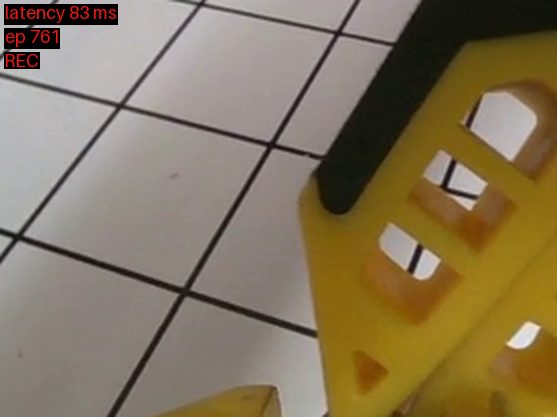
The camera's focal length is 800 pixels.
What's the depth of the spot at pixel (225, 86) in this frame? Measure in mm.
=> approximately 487 mm
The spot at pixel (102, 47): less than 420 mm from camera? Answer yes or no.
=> no
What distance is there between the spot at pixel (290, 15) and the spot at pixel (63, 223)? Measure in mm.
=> approximately 197 mm
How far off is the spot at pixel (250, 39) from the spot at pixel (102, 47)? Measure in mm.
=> approximately 95 mm
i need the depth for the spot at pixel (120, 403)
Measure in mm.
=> approximately 372 mm
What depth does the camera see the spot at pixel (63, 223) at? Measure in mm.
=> approximately 439 mm
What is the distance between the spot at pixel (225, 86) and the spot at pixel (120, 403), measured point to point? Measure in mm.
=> approximately 200 mm
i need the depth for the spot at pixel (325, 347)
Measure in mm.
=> approximately 100 mm
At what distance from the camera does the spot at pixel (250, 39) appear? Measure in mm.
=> approximately 511 mm
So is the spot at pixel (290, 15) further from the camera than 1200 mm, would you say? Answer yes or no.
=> no
